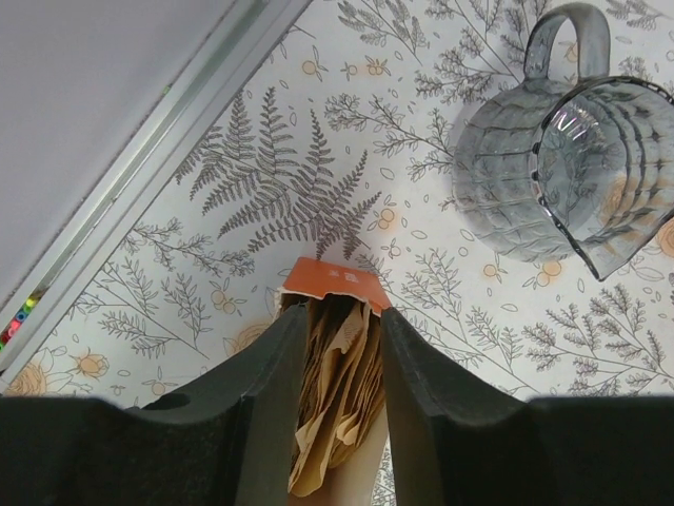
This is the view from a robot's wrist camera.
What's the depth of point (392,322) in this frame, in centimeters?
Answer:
About 12.8 centimeters.
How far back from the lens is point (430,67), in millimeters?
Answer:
About 287 millimeters.
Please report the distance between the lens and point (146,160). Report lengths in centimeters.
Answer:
About 31.4 centimeters.
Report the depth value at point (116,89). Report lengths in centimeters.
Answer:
About 30.4 centimeters.
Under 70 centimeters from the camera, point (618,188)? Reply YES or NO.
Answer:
YES.
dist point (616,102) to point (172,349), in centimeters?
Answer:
About 30.4 centimeters.
